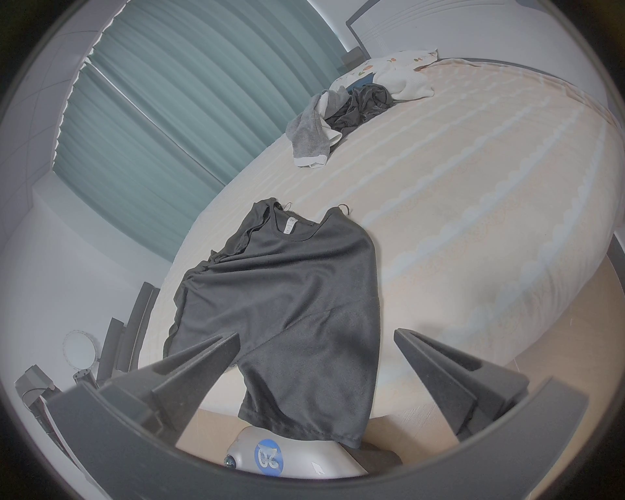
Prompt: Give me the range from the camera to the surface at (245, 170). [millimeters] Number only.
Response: 1091

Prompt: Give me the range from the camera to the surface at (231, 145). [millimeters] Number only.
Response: 1346

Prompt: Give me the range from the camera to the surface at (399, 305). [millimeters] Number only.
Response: 131

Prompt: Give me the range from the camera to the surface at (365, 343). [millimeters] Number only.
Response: 127

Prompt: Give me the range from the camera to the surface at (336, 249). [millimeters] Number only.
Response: 196

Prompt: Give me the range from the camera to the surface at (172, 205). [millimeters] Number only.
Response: 1604

